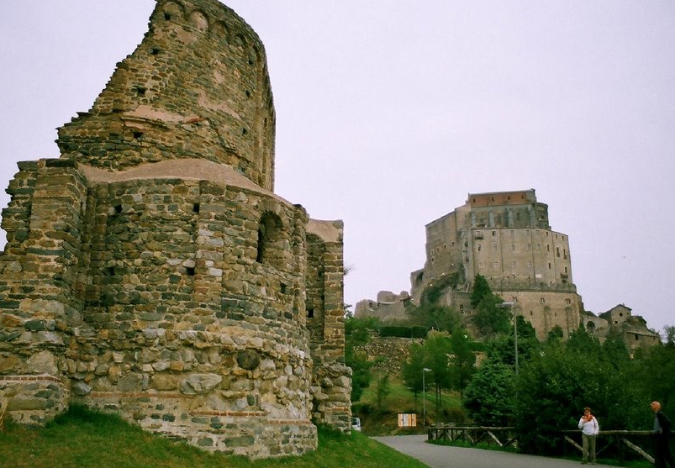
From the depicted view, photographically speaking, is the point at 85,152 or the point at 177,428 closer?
the point at 177,428

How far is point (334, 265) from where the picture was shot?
695 inches

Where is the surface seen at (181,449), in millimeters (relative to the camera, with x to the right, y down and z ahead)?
(-2763, 3836, 11525)

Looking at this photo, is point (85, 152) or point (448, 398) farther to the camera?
point (448, 398)

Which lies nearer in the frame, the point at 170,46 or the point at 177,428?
the point at 177,428

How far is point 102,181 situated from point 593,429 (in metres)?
13.0

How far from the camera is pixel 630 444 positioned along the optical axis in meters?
15.7

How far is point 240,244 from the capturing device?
44.1ft

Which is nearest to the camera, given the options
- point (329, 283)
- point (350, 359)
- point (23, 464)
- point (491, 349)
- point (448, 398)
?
point (23, 464)

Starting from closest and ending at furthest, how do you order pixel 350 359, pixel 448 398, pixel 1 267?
pixel 1 267
pixel 350 359
pixel 448 398

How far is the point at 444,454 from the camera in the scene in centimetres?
2169

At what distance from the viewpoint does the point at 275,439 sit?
12.9 m

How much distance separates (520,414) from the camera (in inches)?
819

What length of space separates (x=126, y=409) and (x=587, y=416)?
36.7 ft

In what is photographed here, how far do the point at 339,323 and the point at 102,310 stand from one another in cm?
661

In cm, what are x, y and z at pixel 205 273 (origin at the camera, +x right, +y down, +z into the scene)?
(-261, 78, 1280)

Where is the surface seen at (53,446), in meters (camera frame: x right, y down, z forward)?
(-4.48, 3.35, 10.19)

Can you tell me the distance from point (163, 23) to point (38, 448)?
34.0 ft

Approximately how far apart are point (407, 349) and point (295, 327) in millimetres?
50917

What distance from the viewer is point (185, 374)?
12.2 m

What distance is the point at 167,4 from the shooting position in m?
16.0

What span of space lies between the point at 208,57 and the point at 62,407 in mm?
9108

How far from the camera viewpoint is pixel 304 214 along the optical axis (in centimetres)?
1566
